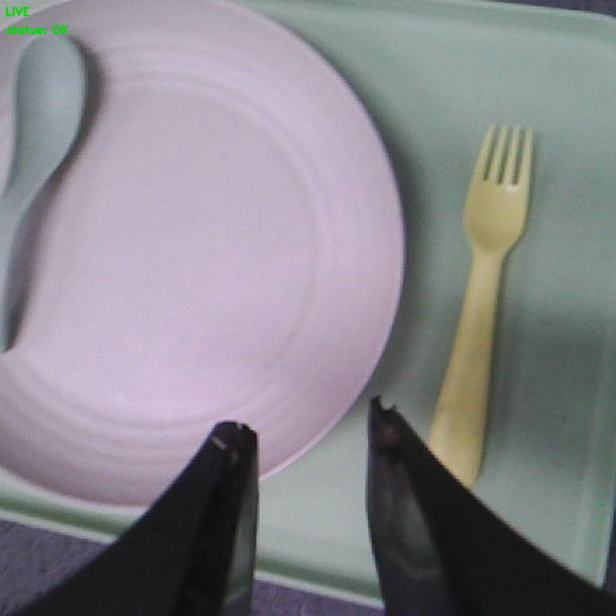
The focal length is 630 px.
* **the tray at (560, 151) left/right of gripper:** right
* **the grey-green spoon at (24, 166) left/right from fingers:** 12.7 cm left
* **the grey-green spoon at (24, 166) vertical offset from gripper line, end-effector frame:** 2.3 cm up
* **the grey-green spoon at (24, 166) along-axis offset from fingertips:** 19.0 cm
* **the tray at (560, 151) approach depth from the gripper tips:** 18.3 cm
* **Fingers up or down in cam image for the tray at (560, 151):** up
